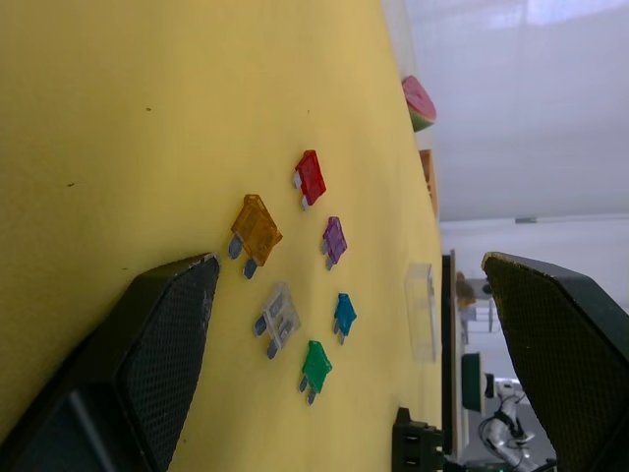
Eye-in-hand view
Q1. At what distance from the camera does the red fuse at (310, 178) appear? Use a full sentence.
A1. The camera sees the red fuse at (310, 178) at a depth of 6.2 inches.

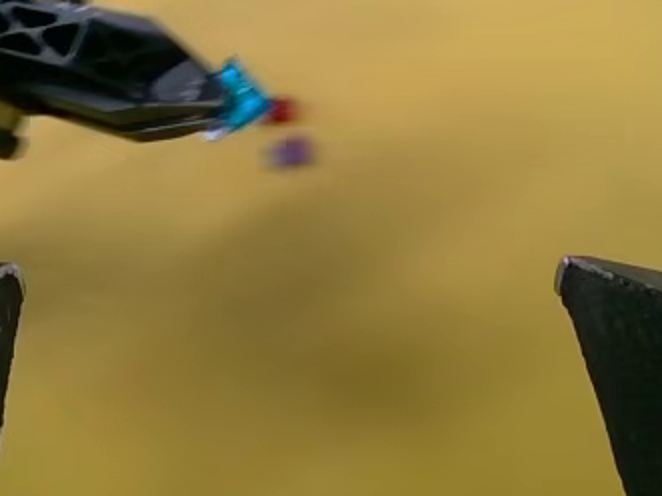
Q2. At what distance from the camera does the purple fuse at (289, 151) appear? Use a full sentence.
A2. The camera sees the purple fuse at (289, 151) at a depth of 14.1 inches.

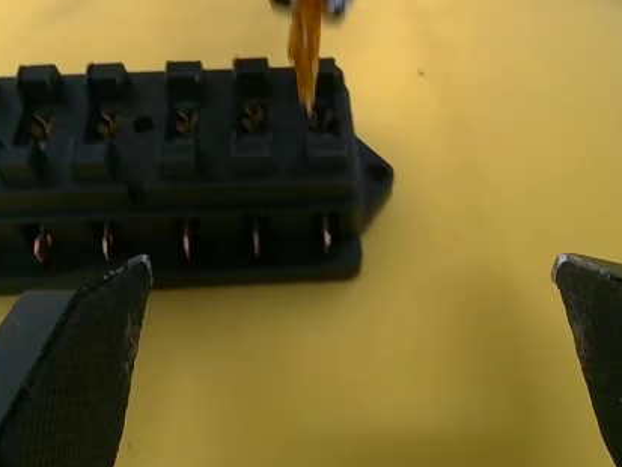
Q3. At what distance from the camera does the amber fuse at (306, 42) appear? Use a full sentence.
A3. The camera sees the amber fuse at (306, 42) at a depth of 3.8 inches.

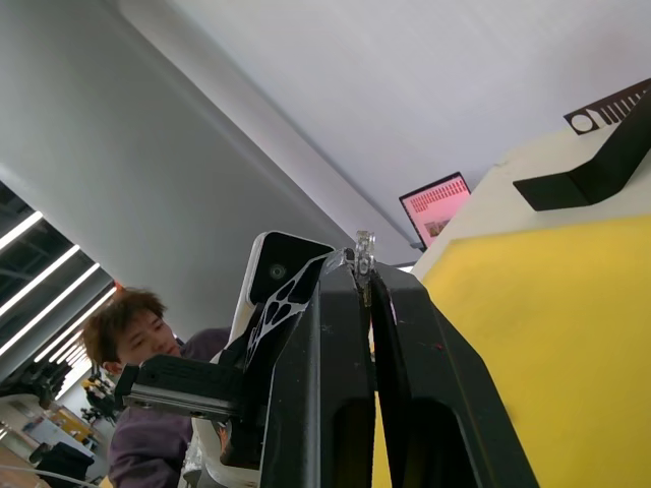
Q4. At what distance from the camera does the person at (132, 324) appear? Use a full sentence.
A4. The camera sees the person at (132, 324) at a depth of 37.7 inches.

